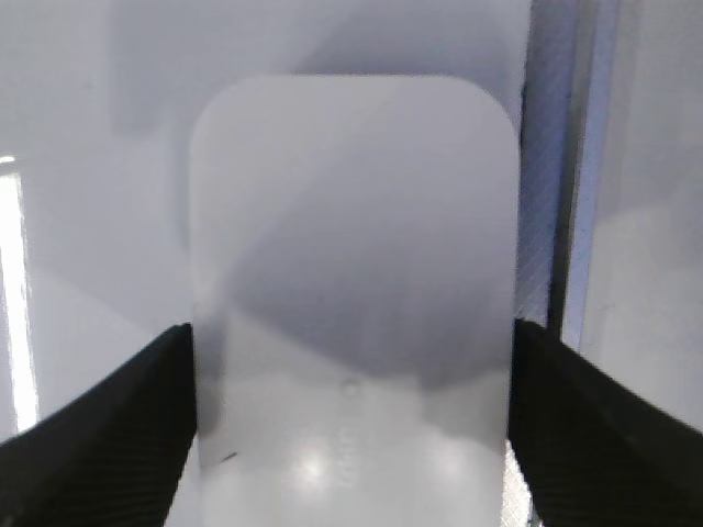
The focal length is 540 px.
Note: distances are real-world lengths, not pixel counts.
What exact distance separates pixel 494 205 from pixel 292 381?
0.167ft

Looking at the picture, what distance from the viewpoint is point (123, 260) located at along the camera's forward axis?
140mm

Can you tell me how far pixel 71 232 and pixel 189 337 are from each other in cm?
5.2

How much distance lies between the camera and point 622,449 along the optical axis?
0.072 metres

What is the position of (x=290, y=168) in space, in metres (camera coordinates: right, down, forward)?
(-0.012, -0.014, 0.098)

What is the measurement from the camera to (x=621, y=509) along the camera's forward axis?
0.072 m

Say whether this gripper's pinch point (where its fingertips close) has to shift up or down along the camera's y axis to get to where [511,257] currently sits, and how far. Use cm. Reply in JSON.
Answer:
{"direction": "up", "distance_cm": 2.3}

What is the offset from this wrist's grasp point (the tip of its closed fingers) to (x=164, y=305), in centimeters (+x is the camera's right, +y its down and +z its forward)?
(-4.9, -0.9, 2.1)

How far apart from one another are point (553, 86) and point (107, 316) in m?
0.126

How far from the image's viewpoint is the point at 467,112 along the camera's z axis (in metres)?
0.098

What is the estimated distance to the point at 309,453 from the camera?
10.7 centimetres

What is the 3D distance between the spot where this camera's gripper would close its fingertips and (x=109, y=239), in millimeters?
69

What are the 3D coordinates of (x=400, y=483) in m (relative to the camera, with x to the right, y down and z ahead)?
(0.009, 0.048, 0.108)

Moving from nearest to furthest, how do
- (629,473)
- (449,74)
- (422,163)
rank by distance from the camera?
(629,473) < (422,163) < (449,74)

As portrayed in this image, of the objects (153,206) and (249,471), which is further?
(153,206)

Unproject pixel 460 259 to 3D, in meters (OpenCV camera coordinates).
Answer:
(0.020, 0.003, 0.102)

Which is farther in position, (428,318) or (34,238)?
(34,238)

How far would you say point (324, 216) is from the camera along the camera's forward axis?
100mm

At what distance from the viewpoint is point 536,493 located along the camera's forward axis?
0.338ft

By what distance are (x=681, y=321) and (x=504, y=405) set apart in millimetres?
66

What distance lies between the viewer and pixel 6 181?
0.137m

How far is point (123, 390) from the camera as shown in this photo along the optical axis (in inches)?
3.51

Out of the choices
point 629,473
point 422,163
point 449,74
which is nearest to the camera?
point 629,473

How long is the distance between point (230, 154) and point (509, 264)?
56 mm

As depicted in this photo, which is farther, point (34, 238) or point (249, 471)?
point (34, 238)

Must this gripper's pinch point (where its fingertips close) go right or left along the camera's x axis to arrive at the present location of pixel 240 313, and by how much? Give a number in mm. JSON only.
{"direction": "left", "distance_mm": 20}
